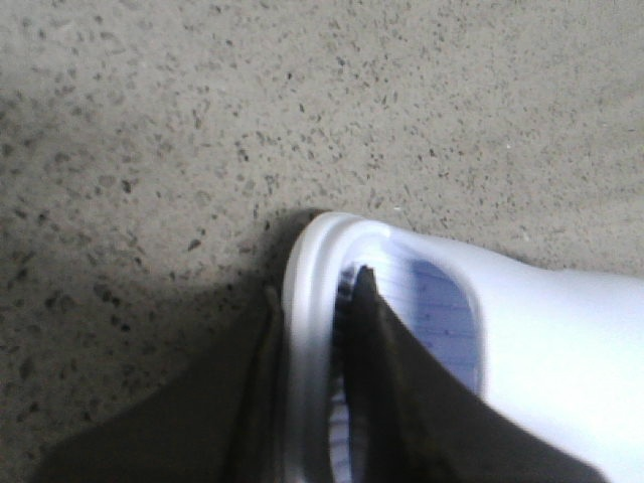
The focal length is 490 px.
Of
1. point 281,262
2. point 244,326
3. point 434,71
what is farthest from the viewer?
point 434,71

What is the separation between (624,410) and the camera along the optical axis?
0.175 m

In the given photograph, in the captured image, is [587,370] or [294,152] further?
[587,370]

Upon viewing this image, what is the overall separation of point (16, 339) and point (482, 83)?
0.190 m

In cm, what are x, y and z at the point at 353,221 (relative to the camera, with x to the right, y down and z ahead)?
(0.9, 0.1, 13.8)

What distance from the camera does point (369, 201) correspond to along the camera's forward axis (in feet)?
0.528

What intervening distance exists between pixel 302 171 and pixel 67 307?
7.1cm

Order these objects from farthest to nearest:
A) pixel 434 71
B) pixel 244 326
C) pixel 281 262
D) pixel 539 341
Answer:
pixel 434 71
pixel 539 341
pixel 281 262
pixel 244 326

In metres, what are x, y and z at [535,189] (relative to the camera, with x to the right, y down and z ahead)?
(0.096, -0.013, 0.224)

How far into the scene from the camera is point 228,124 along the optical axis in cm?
13.4

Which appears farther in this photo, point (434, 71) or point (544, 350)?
point (434, 71)

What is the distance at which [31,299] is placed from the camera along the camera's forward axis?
10.0cm

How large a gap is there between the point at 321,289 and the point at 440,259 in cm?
5.1

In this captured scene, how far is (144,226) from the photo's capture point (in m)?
0.116

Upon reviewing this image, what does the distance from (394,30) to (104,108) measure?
111 mm

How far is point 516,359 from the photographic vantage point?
153 millimetres

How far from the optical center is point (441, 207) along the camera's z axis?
182mm

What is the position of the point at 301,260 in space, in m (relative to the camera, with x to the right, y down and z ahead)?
(-0.005, 0.010, 0.123)

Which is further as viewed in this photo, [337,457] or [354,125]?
[354,125]

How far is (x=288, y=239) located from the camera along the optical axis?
139 mm

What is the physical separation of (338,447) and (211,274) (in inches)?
2.03

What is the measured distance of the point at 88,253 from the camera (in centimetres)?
10.8

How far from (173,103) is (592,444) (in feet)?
0.556
